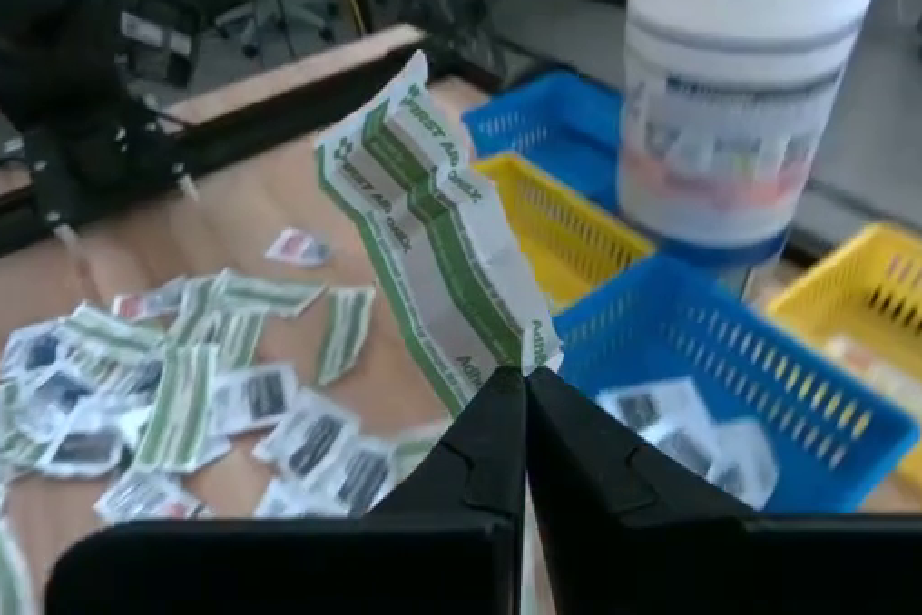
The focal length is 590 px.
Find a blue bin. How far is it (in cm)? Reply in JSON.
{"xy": [657, 327], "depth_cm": 36.0}
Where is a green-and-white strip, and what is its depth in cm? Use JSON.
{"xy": [178, 425], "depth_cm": 34.8}
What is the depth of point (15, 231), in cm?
49.7
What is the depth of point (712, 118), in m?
0.278
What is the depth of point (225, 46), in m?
3.091
